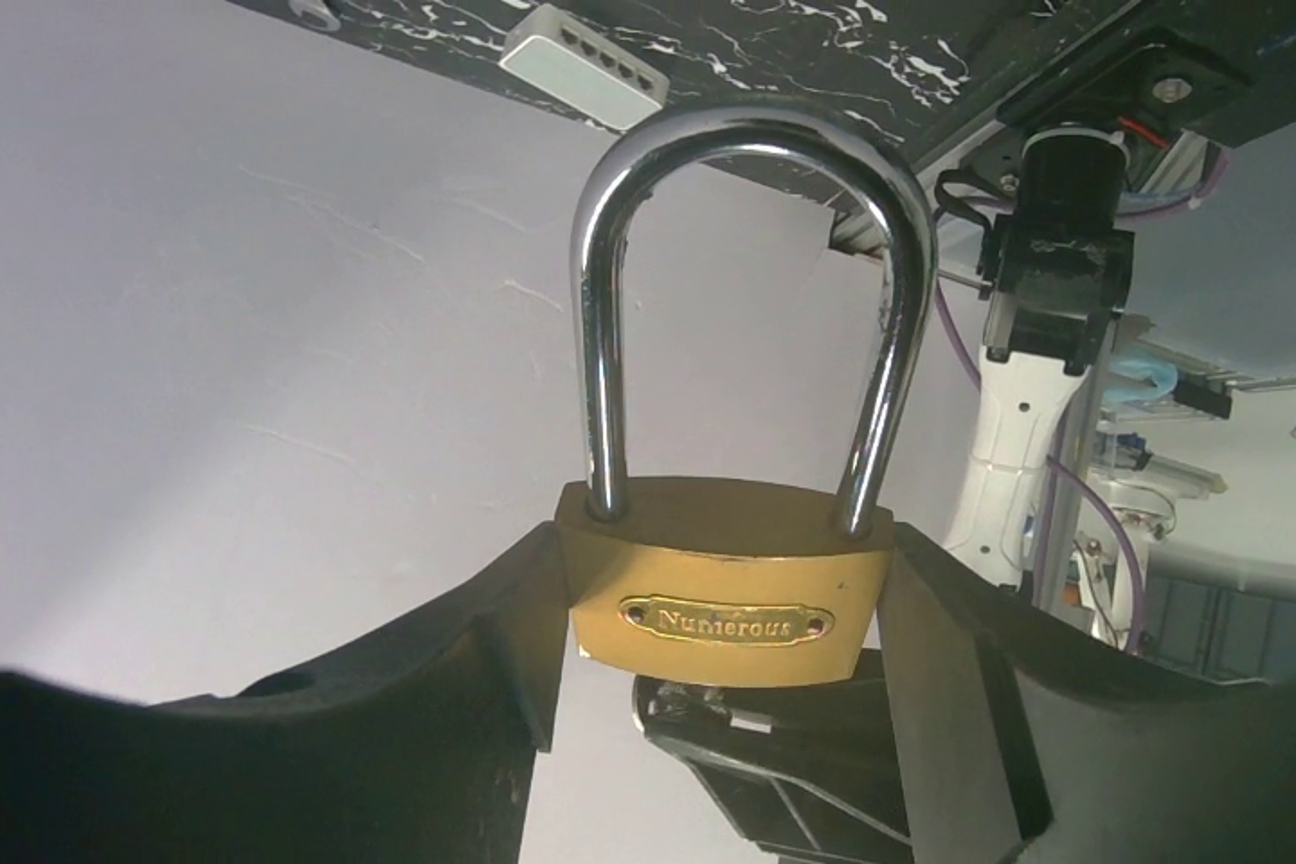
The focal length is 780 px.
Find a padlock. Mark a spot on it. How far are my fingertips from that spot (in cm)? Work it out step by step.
Where the fingertips would meet: pixel (731, 540), depth ≈ 14.9 cm
Padlock: pixel (726, 571), depth ≈ 12.7 cm
Forward = object depth − fingertip depth = 12.7 − 14.9 = -2.2 cm
Right of the fingertips ≈ -0.1 cm
Down from the fingertips ≈ 0.2 cm
Straight-line distance = √(forward² + right² + down²) = √((-2.2)² + (-0.1)² + 0.2²) = 2.2 cm
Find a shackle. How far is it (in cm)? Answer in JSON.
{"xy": [758, 126], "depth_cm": 9.8}
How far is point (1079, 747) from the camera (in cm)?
6.0
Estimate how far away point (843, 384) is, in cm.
79.7
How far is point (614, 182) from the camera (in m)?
0.100
